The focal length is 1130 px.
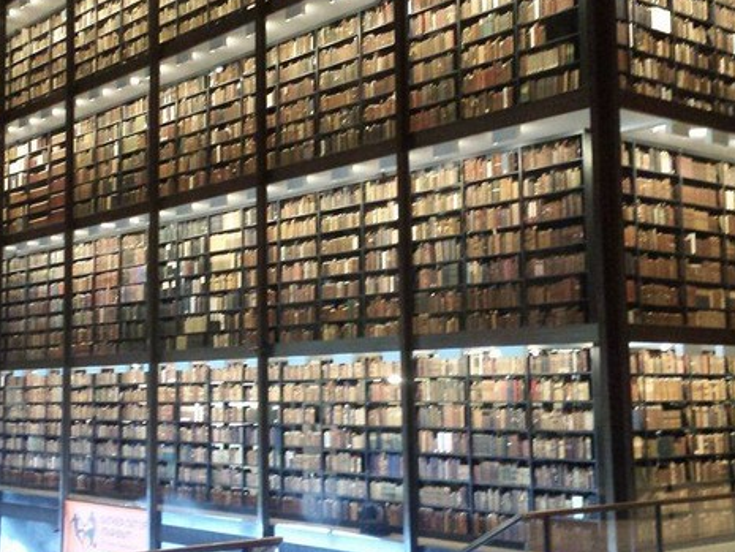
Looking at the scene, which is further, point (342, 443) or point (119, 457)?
point (119, 457)

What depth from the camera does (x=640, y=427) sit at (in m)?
7.71

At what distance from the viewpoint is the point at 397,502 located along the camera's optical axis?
865 cm

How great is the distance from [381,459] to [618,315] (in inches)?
97.5

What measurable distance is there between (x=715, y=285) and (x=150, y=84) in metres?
5.59

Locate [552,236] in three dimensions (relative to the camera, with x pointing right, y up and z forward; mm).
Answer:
(1238, 267, 7718)

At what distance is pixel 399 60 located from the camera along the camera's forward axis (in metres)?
8.31

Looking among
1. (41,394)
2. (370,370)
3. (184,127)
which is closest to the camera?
(370,370)

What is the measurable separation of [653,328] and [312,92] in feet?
11.7

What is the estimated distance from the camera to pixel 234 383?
10.3 m

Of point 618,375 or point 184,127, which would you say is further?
point 184,127

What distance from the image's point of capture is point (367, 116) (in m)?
8.90

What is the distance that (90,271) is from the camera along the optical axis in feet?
39.9

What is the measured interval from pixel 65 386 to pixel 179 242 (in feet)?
7.10

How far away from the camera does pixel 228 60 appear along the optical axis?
34.5 feet

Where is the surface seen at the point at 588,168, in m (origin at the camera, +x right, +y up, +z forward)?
(1.41, 0.69, 7.35)

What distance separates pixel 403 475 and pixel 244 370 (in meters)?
2.53

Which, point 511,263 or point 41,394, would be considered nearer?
point 511,263

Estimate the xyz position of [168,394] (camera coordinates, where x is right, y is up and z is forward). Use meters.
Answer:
(-1.96, -1.17, 11.01)

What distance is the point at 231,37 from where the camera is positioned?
1000 cm

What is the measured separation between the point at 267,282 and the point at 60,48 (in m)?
4.91

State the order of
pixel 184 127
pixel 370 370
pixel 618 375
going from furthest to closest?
1. pixel 184 127
2. pixel 370 370
3. pixel 618 375

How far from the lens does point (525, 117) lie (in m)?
7.51
